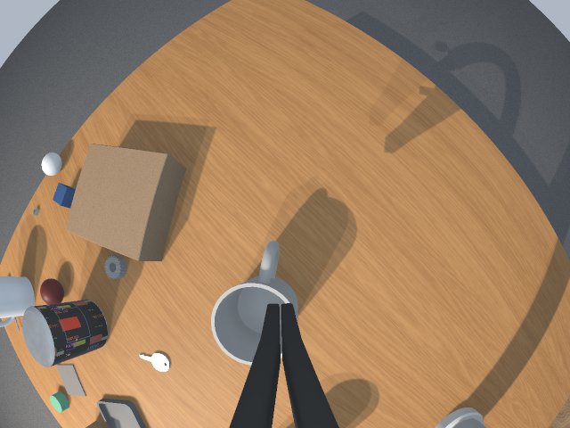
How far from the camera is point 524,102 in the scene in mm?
1008

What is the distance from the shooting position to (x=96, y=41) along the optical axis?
49.90 inches

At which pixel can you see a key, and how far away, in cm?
[158,361], 26.1 cm

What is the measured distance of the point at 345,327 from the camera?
0.262 m

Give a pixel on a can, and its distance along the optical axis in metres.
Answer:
(63, 331), 0.191 metres

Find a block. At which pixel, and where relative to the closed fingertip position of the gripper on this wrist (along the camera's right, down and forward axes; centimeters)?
(64,195), offset (-32.5, -7.9, 15.9)

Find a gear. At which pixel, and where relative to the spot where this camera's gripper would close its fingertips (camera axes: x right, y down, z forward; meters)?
[112, 267], offset (-0.226, 0.020, 0.159)

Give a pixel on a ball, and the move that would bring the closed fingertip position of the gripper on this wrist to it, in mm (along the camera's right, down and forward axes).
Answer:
[52, 292], offset (-339, 63, 130)

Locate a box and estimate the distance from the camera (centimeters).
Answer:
(126,200), 24.6 centimeters

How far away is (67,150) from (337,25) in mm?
509

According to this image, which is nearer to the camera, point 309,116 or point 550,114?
point 309,116

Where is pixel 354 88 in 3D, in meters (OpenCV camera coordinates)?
(0.095, -0.170, 0.311)

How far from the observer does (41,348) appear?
16.5cm

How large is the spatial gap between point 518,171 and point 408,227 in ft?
4.270

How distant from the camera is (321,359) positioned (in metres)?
0.257

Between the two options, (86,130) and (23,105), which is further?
(23,105)

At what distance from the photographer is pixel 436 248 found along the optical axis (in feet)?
0.888

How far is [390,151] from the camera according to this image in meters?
0.293

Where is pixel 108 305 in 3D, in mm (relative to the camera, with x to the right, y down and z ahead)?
(-244, 126, 279)

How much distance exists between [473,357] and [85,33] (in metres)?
2.826

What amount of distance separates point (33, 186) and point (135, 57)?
1071 mm

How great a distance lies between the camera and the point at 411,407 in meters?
0.237

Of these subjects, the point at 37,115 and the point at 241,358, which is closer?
the point at 241,358
